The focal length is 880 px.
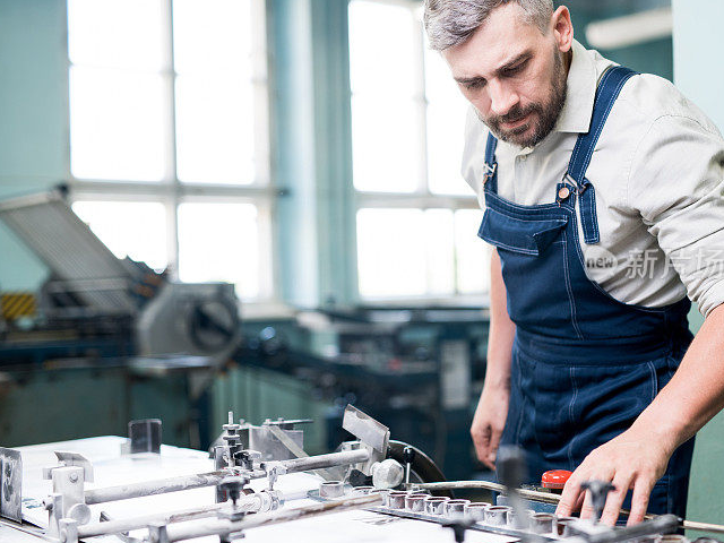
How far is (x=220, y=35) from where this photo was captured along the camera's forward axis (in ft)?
20.4

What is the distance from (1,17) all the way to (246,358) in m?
2.58

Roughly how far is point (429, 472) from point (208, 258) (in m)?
4.97

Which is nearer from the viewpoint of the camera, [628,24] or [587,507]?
[587,507]

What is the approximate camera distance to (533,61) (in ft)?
4.13

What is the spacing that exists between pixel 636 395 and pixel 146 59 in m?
5.14

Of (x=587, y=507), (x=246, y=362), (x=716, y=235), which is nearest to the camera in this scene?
(x=587, y=507)

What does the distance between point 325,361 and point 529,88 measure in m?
3.34

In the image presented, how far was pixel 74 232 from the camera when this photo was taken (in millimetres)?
4004

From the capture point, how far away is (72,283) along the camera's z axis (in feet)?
14.2

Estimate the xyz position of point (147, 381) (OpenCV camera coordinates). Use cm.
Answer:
(-99, 51, 408)

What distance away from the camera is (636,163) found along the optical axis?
1205 mm

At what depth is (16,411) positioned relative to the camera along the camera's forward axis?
144 inches

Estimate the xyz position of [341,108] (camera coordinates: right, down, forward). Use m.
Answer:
(-0.15, -1.19, 6.40)

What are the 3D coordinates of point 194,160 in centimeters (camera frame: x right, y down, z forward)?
(-115, -76, 604)

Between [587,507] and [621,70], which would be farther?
[621,70]

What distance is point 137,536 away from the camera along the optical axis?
961mm

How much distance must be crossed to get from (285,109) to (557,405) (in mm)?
5367

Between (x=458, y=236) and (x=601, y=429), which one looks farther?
(x=458, y=236)

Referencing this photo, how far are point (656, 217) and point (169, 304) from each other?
3.12 m

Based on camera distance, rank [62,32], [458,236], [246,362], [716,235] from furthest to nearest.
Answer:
[458,236] → [62,32] → [246,362] → [716,235]

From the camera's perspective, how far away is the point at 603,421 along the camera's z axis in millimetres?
1314

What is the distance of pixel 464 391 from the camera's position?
452 cm
